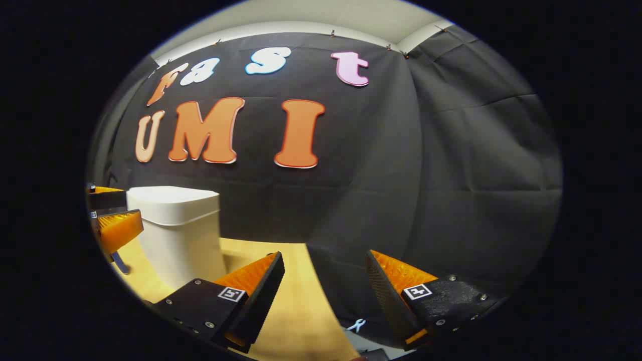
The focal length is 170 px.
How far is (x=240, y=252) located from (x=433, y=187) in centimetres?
73.9

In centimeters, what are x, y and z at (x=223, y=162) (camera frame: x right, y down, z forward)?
(-37.3, -10.0, 52.5)

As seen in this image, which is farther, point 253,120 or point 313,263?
point 313,263

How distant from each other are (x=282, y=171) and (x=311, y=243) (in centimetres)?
36.9

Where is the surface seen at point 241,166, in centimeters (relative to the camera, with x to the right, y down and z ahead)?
(-30.0, -7.9, 54.4)

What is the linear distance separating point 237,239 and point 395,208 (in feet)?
2.145

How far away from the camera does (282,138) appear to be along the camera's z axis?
554 millimetres

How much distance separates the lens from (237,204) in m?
0.567

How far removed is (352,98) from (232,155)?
54.1 cm

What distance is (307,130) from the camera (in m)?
0.564

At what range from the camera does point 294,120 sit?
0.546m

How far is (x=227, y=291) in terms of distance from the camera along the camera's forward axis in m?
0.062

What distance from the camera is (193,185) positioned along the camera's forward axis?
20.15 inches

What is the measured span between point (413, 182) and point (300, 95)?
552mm

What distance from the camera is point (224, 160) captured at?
525 millimetres

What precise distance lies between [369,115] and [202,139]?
69.4 centimetres

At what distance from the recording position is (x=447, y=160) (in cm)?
40.0

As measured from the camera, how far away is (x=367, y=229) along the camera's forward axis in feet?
1.943

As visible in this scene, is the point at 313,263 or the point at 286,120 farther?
the point at 313,263

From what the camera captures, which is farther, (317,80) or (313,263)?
(313,263)

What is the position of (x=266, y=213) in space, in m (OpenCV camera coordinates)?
(-0.220, 0.125, 0.597)
